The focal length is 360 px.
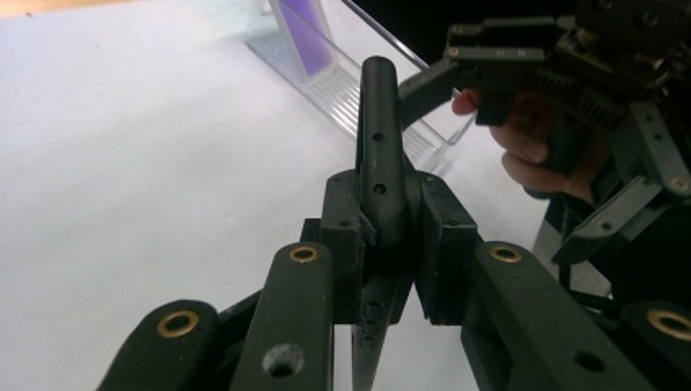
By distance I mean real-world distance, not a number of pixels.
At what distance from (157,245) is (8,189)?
0.310 feet

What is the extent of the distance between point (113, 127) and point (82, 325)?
152 millimetres

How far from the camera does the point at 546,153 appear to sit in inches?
8.45

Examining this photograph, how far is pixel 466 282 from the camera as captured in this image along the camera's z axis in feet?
0.24

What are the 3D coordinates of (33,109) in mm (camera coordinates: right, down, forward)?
(-230, -63, 258)

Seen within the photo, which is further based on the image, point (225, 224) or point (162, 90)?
point (162, 90)

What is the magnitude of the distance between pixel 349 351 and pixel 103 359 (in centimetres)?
15.2

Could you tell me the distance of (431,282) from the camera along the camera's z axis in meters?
0.08

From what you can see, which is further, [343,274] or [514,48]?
[514,48]

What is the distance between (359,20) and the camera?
536 mm

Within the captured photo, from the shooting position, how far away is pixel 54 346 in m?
0.19

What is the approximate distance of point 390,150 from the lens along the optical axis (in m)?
0.09

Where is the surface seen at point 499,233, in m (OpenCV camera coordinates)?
(0.177, 0.044, 0.407)

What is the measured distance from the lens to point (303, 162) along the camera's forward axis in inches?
13.43

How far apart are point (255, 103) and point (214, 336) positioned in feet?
1.07

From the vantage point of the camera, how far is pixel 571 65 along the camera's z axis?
17.2 cm

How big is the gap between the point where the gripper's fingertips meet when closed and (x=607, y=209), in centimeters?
9.1

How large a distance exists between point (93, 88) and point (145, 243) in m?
0.15

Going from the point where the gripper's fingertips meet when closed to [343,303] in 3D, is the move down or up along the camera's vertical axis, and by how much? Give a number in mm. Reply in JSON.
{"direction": "down", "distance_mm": 21}

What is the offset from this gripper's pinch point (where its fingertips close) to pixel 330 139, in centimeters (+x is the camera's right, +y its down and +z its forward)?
(-2.6, -6.1, 26.1)

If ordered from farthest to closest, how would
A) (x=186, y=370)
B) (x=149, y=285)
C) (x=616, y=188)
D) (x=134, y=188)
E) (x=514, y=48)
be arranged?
(x=134, y=188) → (x=149, y=285) → (x=514, y=48) → (x=616, y=188) → (x=186, y=370)

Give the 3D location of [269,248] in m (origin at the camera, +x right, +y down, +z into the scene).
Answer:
(-0.059, 0.041, 0.277)

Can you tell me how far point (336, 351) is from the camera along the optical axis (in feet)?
0.83

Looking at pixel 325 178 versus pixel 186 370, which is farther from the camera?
pixel 325 178

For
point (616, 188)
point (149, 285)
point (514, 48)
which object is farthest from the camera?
point (149, 285)

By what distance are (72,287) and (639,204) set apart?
0.948ft

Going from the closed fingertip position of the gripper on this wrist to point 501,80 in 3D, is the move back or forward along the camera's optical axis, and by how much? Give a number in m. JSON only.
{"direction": "forward", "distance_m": 0.077}
